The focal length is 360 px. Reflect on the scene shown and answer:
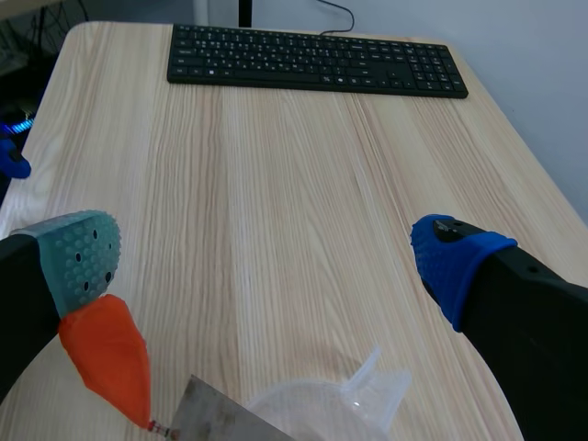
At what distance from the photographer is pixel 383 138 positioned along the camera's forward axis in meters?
0.439

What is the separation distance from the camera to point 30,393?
0.241 meters

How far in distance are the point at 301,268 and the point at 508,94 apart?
0.508 meters

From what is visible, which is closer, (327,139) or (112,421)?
(112,421)

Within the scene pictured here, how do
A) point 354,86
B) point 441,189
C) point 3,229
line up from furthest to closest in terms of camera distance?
point 354,86 → point 441,189 → point 3,229

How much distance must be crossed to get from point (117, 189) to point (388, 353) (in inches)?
11.37

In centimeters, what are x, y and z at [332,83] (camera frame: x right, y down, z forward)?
(4.3, -17.9, 47.4)

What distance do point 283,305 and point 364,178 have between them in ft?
0.567

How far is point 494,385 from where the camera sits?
28.4 cm

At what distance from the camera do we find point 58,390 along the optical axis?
0.799 ft

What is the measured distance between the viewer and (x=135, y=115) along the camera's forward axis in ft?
1.336

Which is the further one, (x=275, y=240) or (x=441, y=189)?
(x=441, y=189)

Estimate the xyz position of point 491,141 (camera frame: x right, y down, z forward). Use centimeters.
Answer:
(25.1, -10.1, 46.6)

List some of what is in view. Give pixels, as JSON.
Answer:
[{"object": "flat grey metal strip", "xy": [216, 418]}]

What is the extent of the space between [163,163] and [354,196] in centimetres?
20.1

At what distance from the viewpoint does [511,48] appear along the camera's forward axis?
55.3cm

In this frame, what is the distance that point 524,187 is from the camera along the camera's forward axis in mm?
422

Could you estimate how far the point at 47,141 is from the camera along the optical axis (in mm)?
369
